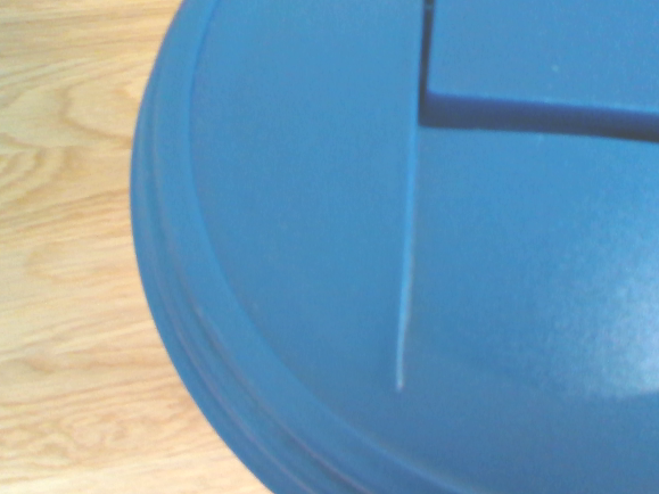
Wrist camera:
<question>Given the point at x=29, y=7 and the point at x=101, y=414, return the one closer to the camera.</question>
<answer>point at x=101, y=414</answer>
<question>How far does the point at x=65, y=179 lie from the point of view of this shot? Give it in centimeters. Leave out the unit.</question>
<answer>33.1</answer>
<question>depth from camera for the point at x=133, y=9
Give it in centimeters. Leave out the unit.</question>
<answer>36.9</answer>
<question>Estimate the camera's range to the point at x=77, y=428. Give it in centimeters. Leave out the unit.</question>
<answer>29.0</answer>
<question>Estimate depth: the point at x=60, y=132. Give it in centimeters. Leave out the unit.</question>
<answer>34.0</answer>
<question>Depth of the point at x=100, y=243 from the viewer? Give it in centimeters. Leave out the unit.</question>
<answer>32.0</answer>
<question>Quick check: how far is the point at x=77, y=428 from the point at x=60, y=132? Give it in centimeters. Leave out the unit.</question>
<answer>14.3</answer>
